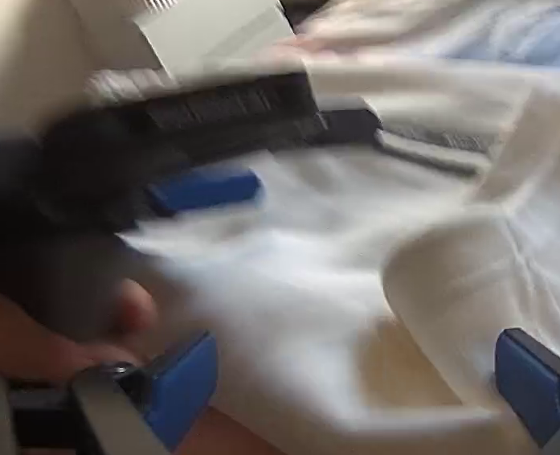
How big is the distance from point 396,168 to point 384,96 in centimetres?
8.2

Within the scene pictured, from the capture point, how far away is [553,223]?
0.241 meters

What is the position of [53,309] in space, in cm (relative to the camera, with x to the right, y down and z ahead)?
(-7.4, 2.7, 18.3)

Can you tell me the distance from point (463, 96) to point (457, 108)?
12 mm

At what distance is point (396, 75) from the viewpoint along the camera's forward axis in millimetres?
390

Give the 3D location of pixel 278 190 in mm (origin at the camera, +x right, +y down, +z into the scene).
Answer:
(-1, -21, 347)

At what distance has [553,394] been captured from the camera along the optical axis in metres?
0.096

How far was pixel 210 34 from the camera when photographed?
130.9 centimetres

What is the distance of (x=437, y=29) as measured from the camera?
1.576ft

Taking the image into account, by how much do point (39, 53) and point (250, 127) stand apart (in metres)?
1.550

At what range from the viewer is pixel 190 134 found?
179 millimetres

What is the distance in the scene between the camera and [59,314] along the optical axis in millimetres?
184

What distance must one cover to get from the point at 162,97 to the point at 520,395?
0.128m

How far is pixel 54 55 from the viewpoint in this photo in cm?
153.1

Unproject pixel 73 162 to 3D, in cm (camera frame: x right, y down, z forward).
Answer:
(-6.4, -1.9, 17.7)

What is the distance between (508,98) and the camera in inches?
12.60
